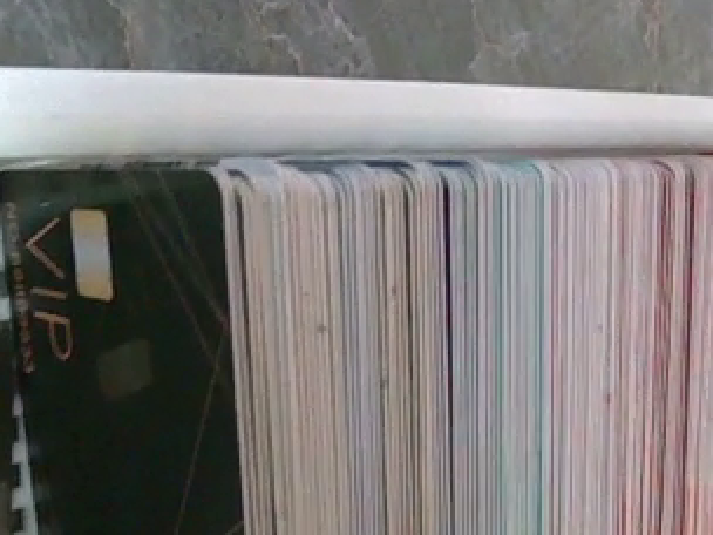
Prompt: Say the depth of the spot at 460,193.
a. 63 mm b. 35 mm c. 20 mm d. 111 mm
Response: d. 111 mm

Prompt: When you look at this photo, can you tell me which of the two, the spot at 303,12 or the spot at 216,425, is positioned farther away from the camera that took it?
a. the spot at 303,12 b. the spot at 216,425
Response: a. the spot at 303,12

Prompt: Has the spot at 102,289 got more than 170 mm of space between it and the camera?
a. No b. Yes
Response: a. No

